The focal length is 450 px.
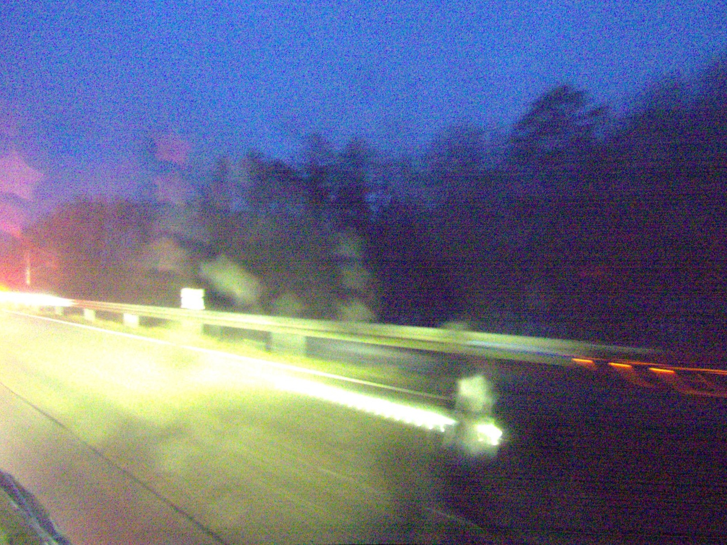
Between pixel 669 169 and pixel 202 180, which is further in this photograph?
pixel 202 180

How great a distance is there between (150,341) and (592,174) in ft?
111

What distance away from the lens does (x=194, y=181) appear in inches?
2063

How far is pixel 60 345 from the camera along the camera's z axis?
35.1ft

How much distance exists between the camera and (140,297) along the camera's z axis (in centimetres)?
5516

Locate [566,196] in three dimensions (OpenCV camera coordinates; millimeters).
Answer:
(14910, -5410, 32568)

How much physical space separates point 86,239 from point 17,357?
73028 mm

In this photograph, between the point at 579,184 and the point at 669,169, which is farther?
the point at 669,169

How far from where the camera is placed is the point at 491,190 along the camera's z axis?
38989mm

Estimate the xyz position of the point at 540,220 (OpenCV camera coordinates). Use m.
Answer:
(13.82, -3.95, 34.88)

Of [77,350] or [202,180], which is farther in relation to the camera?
[202,180]

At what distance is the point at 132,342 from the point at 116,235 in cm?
7714

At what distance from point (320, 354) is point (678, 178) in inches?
1059

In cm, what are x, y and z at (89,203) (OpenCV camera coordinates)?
(-4654, -1148, 7915)

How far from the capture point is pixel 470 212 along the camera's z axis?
1535 inches

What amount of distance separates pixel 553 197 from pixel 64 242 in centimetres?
7269

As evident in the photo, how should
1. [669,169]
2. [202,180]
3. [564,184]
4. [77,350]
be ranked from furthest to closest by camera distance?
[202,180], [564,184], [669,169], [77,350]

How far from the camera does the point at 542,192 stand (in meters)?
41.3

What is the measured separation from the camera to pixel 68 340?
11647mm

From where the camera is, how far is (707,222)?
31.0 metres

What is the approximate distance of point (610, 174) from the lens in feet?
103

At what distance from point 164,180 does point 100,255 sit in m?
36.3

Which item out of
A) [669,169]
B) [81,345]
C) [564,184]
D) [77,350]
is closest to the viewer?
[77,350]
